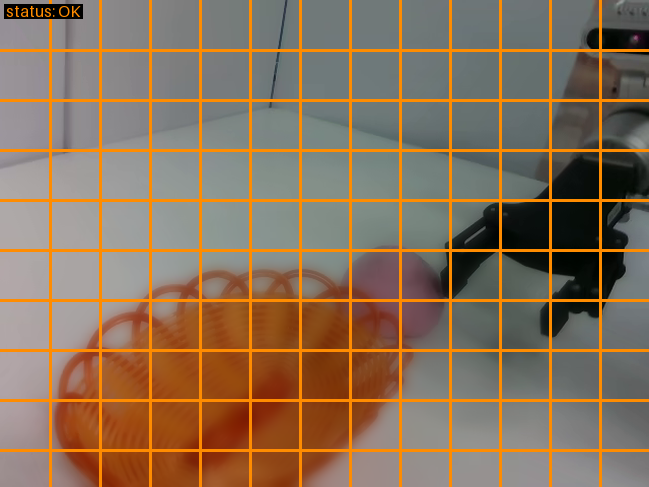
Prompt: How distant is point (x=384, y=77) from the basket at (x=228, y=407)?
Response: Around 60 centimeters.

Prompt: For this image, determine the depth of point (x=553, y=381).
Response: Around 36 centimeters.

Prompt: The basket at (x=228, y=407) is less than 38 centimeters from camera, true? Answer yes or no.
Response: Yes.

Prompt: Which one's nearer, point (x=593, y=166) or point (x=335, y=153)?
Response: Point (x=593, y=166).

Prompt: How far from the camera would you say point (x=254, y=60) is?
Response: Around 78 centimeters.

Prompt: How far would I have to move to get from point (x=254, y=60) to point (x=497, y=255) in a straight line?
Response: Around 42 centimeters.

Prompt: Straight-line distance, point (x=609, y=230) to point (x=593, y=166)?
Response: Around 8 centimeters.

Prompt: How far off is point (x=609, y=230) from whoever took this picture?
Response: Around 35 centimeters.

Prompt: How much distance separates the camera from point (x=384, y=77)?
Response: Around 80 centimeters.

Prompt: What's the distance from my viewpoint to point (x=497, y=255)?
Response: Around 52 centimeters.

